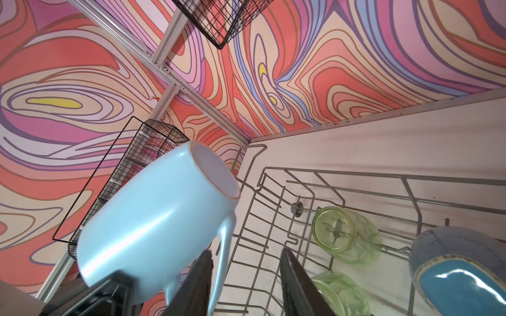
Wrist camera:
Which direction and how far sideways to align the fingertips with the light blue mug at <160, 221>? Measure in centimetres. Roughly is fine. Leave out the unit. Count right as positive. -5
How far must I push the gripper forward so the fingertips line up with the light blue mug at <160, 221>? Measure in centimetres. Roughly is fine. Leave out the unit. 2
